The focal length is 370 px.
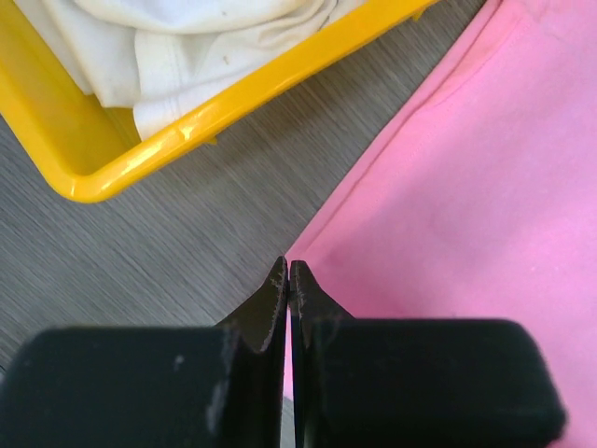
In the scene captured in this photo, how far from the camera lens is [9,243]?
225mm

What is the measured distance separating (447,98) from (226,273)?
0.164 meters

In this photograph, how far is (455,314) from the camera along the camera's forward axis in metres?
0.226

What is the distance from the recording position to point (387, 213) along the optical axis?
0.216 m

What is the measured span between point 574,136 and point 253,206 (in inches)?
7.42

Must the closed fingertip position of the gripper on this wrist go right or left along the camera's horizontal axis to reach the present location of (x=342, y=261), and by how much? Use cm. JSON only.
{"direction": "right", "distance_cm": 3.0}

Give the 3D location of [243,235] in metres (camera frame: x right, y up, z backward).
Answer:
(-0.033, -0.006, -0.221)

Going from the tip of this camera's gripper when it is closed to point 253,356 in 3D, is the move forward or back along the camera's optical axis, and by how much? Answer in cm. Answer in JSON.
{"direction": "back", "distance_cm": 10.7}

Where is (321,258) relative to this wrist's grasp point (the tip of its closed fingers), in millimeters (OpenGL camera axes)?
(17, -1, -73)

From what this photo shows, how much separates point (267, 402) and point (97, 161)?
0.159m

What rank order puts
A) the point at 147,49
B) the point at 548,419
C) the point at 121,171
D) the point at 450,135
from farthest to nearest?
the point at 450,135 → the point at 147,49 → the point at 121,171 → the point at 548,419

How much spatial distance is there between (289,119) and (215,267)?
99mm

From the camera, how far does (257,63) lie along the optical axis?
18.1cm

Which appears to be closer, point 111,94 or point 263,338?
point 263,338

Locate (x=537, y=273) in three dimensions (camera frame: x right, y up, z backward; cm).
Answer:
(14.5, -2.8, -22.0)

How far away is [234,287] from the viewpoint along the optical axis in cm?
22.7

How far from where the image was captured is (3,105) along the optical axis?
5.94 inches

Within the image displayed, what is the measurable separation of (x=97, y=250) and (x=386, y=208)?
17.8cm

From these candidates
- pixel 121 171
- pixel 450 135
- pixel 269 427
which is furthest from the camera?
pixel 450 135

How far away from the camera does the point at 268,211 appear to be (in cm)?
21.8

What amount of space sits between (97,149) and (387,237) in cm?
16.4

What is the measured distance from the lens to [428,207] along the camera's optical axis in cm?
21.5

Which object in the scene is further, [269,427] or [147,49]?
[147,49]

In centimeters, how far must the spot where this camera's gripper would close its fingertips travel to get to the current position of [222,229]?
8.5

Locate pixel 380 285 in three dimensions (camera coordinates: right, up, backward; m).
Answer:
(0.049, -0.036, -0.224)

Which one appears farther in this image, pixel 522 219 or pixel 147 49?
pixel 522 219

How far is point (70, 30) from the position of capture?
0.178 m
